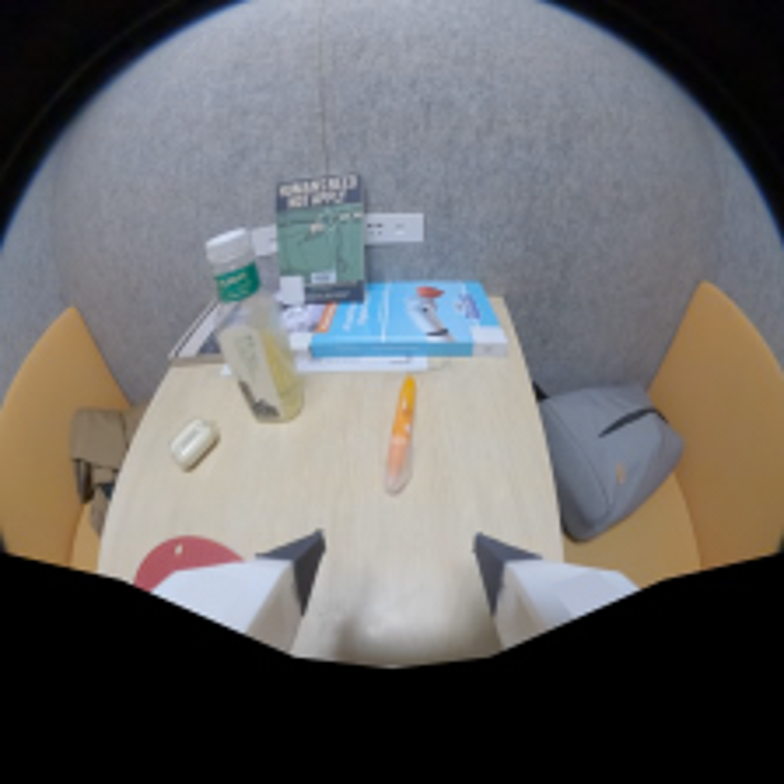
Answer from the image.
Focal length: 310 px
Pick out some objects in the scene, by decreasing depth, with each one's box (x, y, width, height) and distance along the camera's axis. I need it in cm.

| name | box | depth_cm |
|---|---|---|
| white power outlet | [252, 224, 24, 32] | 45.0 |
| white power outlet | [364, 214, 60, 31] | 44.1 |
| blue book | [290, 280, 218, 77] | 42.1 |
| gray backpack | [539, 385, 143, 157] | 40.7 |
| green book | [276, 175, 88, 129] | 40.0 |
| orange pen | [385, 374, 31, 120] | 26.9 |
| clear plastic bottle | [206, 228, 98, 196] | 25.0 |
| red round coaster | [133, 536, 109, 56] | 19.3 |

